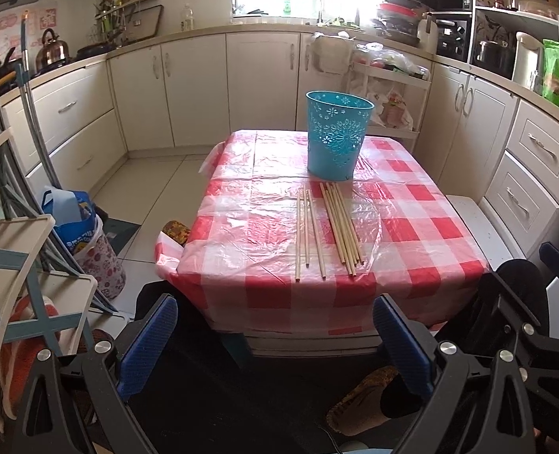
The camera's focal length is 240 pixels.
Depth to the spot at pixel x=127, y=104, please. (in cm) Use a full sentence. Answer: In camera coordinates, the spot at pixel x=127, y=104 has a depth of 115.1 cm.
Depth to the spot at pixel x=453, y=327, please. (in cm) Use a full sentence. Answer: In camera coordinates, the spot at pixel x=453, y=327 has a depth of 34.4 cm.
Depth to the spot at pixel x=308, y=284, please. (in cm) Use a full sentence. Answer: In camera coordinates, the spot at pixel x=308, y=284 has a depth of 29.5 cm.
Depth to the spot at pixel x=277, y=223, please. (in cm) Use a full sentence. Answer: In camera coordinates, the spot at pixel x=277, y=223 has a depth of 37.7 cm.
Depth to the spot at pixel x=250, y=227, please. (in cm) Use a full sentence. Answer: In camera coordinates, the spot at pixel x=250, y=227 has a depth of 36.6 cm.
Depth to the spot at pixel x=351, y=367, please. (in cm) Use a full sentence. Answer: In camera coordinates, the spot at pixel x=351, y=367 has a depth of 60.7 cm.
